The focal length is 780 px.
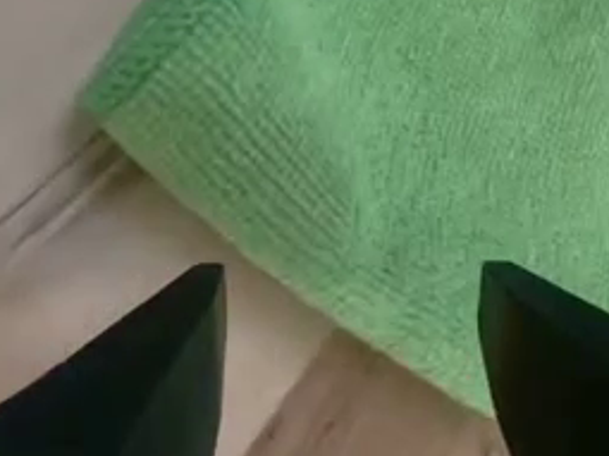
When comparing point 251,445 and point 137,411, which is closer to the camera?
point 137,411

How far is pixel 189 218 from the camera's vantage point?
125mm

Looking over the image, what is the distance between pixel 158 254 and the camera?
0.121 metres

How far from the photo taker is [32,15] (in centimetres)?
12.1

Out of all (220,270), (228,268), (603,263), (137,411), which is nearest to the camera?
(137,411)

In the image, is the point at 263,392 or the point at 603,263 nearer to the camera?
the point at 263,392

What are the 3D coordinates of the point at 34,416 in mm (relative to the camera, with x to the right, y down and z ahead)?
(-22, 15, 65)

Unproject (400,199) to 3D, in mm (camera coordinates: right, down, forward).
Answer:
(17, -6, 143)

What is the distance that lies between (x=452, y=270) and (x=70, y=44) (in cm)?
7.8

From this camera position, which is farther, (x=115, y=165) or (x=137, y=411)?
(x=115, y=165)

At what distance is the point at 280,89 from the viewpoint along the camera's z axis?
0.452 ft

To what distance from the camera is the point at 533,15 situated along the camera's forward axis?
17.0cm

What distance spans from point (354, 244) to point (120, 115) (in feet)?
0.149

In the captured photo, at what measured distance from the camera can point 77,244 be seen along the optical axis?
0.115 m

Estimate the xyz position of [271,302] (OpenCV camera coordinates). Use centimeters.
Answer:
(-0.6, 1.2, 12.8)

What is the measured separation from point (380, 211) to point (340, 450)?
4.1 centimetres

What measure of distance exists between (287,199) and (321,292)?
0.017m

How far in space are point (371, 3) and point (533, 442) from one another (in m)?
0.094

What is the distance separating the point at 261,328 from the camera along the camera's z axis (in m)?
0.125

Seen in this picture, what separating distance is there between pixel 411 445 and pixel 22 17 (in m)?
0.095

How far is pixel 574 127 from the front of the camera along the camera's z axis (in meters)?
0.167

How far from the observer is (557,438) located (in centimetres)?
8.4

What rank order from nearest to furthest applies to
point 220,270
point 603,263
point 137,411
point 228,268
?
point 137,411
point 220,270
point 228,268
point 603,263
